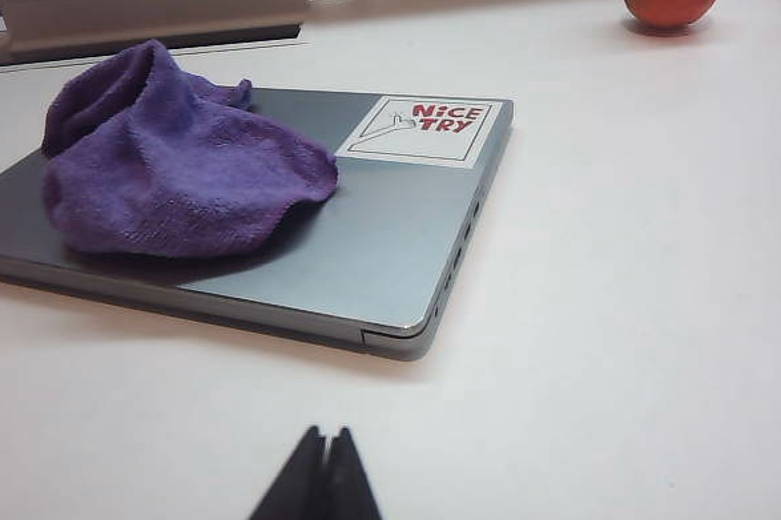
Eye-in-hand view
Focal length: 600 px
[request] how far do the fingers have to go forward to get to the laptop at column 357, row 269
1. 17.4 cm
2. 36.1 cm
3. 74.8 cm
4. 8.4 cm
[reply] 1.
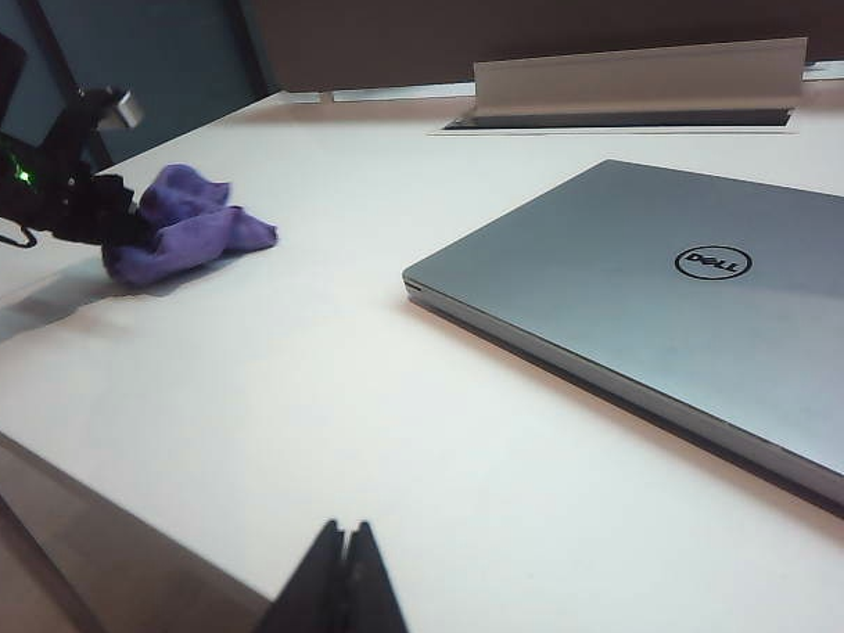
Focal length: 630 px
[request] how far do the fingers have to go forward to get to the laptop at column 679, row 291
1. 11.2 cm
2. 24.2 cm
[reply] 2.
